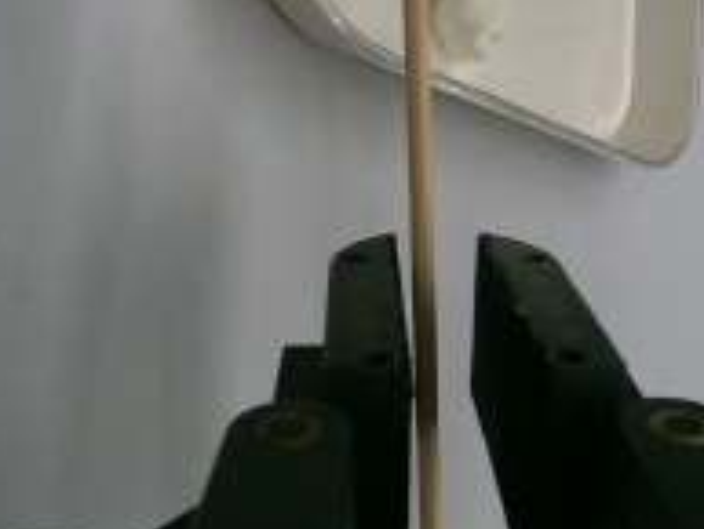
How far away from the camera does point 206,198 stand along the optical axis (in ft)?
0.432

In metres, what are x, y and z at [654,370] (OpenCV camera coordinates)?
(0.091, 0.032, 0.236)

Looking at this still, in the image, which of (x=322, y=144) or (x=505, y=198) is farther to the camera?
(x=505, y=198)

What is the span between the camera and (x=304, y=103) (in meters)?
0.147

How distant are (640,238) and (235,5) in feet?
0.483

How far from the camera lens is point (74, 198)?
0.382 feet

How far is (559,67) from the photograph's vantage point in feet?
0.655

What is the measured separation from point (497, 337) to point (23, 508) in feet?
0.233

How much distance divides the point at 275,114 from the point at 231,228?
0.074ft

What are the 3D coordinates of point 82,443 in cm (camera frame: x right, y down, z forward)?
(-3.9, 2.6, 11.7)

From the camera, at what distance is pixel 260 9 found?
0.459 ft

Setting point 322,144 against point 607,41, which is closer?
point 322,144

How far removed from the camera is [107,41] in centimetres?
12.0

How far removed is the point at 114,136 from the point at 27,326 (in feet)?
0.101

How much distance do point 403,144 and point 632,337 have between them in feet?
0.346

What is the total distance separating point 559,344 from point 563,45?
0.483ft

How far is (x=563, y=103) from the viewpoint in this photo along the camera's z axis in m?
0.200

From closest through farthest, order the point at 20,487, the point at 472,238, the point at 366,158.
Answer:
the point at 20,487 → the point at 366,158 → the point at 472,238

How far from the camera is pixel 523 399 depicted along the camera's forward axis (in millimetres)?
76

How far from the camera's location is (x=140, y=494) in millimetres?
123

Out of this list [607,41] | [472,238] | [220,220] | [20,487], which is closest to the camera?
[20,487]

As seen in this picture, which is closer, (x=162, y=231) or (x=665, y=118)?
(x=162, y=231)

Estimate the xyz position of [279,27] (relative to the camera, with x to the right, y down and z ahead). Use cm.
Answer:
(-1.3, -4.3, 14.3)
